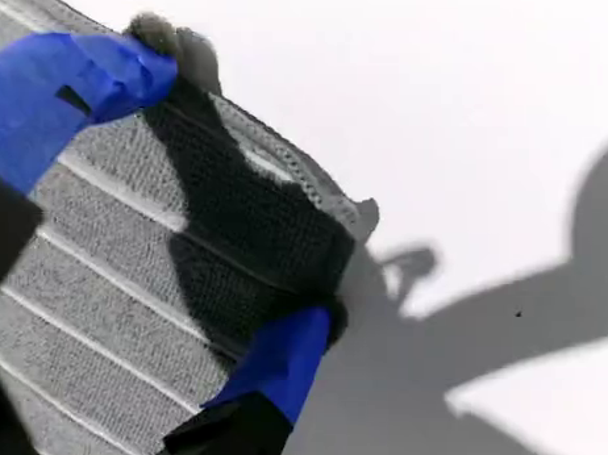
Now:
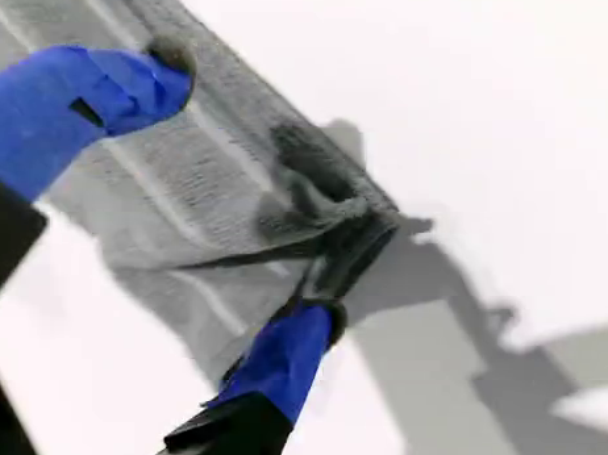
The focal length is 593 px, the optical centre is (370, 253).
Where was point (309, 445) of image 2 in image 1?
out of view
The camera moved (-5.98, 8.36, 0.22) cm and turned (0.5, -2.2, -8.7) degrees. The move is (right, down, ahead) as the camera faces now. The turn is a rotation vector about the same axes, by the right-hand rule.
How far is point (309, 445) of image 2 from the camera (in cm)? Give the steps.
Same point in image 1: out of view, so can't triangulate
Depth ≈ 24.1 cm
